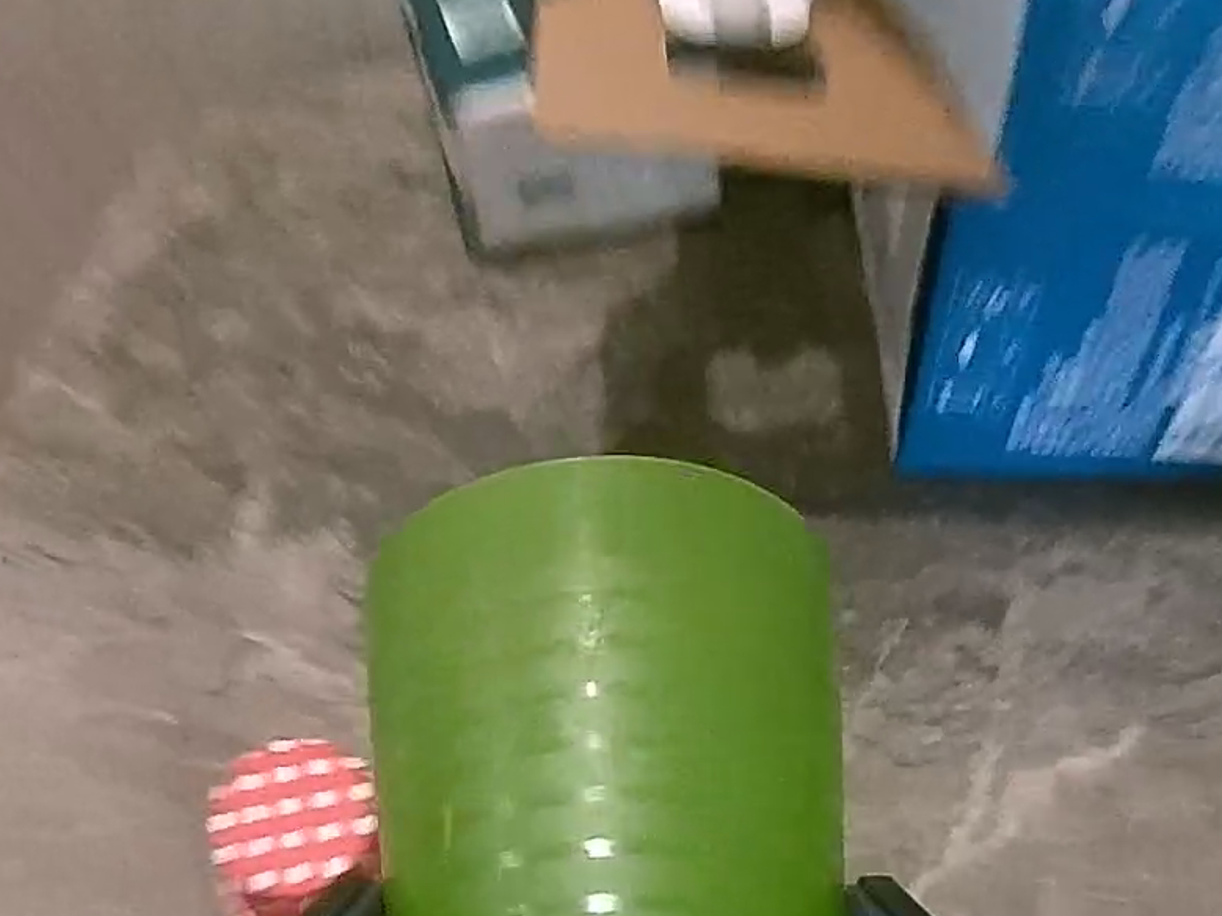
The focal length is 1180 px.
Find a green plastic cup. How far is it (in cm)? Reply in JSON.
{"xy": [607, 788], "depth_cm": 11.9}
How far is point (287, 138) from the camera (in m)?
0.419
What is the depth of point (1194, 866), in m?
0.250
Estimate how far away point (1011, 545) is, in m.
0.300
